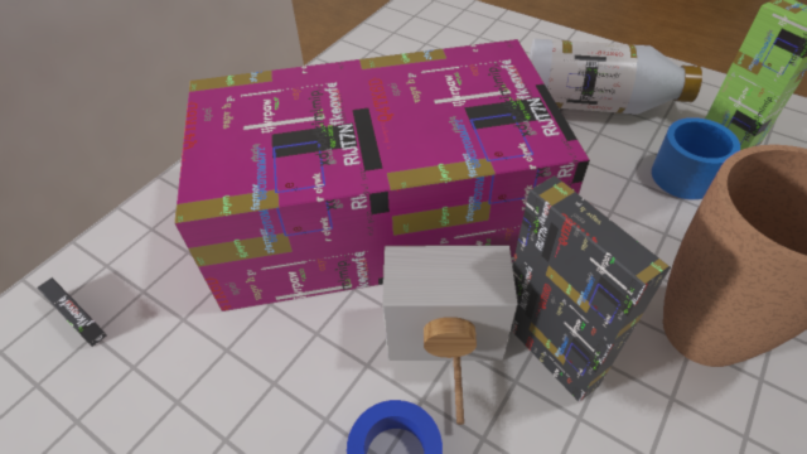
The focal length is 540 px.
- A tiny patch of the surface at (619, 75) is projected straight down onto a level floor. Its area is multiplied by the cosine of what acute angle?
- approximately 50 degrees
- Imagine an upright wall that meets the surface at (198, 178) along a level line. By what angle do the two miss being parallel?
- approximately 90 degrees
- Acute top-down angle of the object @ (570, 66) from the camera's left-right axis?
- approximately 9 degrees
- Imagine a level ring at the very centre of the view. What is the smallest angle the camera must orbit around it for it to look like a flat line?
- approximately 50 degrees
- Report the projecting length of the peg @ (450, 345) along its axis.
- approximately 0.010 metres
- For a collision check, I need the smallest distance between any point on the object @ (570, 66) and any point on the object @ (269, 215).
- approximately 0.031 metres
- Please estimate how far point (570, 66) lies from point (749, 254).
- approximately 0.249 metres
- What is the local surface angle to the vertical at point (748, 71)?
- approximately 0 degrees
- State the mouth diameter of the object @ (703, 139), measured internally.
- approximately 0.041 metres
